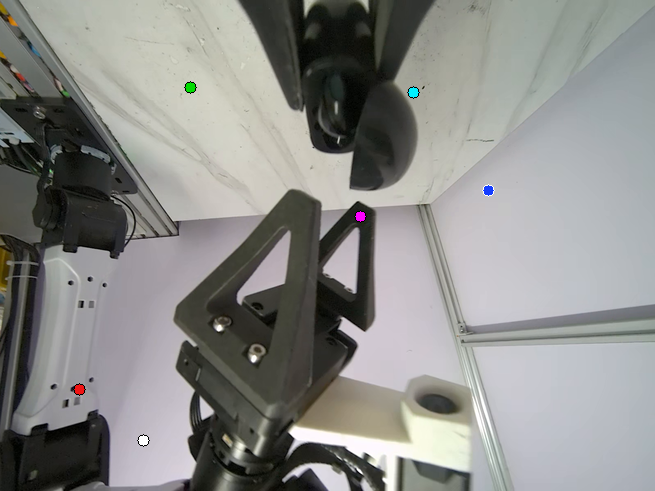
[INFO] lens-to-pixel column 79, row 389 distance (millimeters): 327
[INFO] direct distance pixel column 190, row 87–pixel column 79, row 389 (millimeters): 364
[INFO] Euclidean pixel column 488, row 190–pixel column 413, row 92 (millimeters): 367
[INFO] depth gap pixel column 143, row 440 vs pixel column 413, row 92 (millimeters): 155
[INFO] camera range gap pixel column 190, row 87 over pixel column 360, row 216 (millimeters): 171
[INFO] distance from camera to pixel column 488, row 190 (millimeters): 665
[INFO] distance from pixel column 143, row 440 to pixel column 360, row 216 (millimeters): 696
